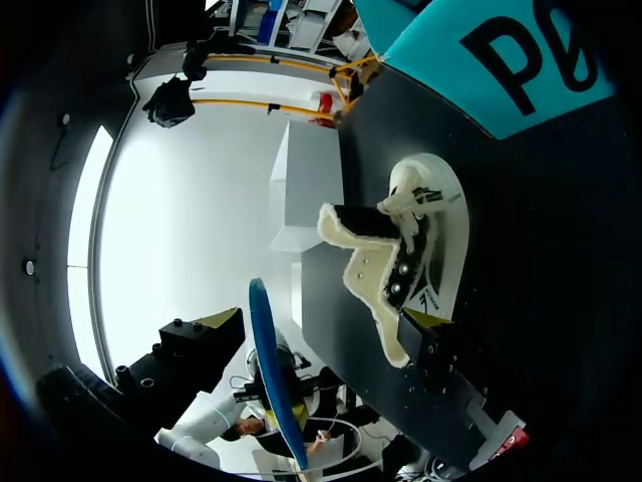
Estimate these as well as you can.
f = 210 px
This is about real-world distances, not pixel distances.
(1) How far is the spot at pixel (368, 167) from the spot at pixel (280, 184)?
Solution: 52.5 centimeters
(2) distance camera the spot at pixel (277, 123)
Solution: 171.6 centimeters
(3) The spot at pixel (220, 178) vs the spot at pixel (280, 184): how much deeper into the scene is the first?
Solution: 68.7 centimeters
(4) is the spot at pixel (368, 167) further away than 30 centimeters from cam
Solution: Yes
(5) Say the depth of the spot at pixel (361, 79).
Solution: 162.3 centimeters
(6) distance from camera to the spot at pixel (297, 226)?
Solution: 44.4 centimeters
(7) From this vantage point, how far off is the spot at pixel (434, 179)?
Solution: 18.8 centimeters
